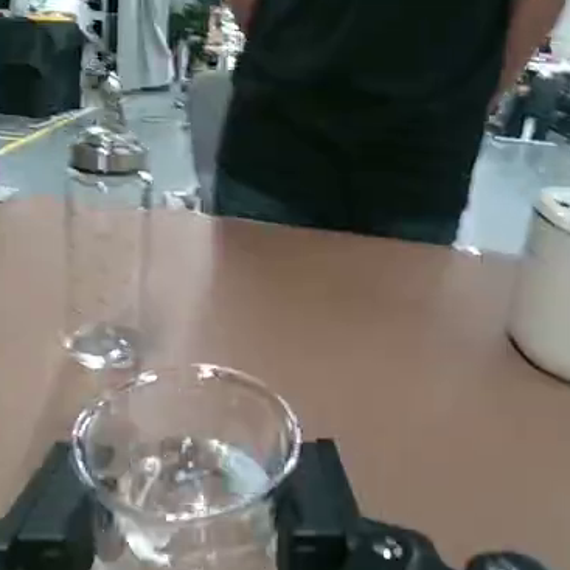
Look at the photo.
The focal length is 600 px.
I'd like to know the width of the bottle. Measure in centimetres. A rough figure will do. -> around 6 centimeters
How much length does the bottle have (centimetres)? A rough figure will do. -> around 18 centimeters
